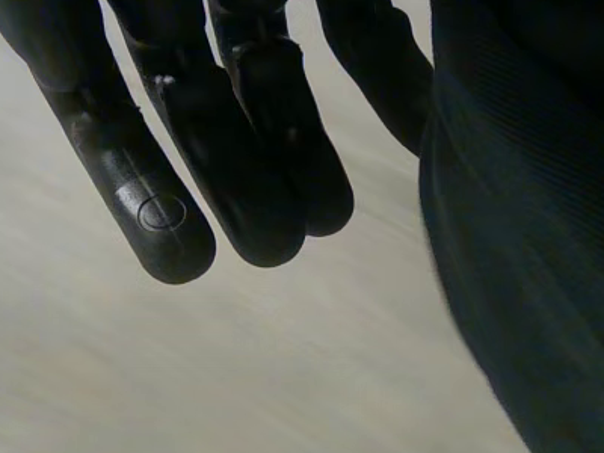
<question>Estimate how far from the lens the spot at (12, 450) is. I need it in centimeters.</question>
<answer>58.6 centimeters</answer>
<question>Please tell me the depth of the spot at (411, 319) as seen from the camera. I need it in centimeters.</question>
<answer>54.5 centimeters</answer>
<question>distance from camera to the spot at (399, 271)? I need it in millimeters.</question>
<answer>560 millimeters</answer>
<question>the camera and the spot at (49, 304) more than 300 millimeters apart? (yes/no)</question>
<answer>yes</answer>
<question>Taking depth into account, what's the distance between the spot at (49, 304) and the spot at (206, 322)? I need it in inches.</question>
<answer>6.6 inches</answer>
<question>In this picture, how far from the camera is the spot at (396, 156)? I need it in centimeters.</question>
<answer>59.0 centimeters</answer>
